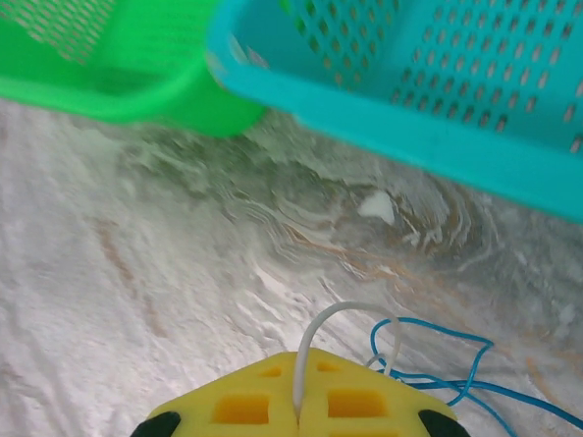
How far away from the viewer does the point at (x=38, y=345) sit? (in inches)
11.7 inches
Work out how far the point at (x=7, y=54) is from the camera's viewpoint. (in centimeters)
29.7 centimeters
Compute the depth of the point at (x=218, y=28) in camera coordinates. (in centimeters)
16.1 centimeters
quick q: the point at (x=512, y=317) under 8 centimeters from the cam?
Nope
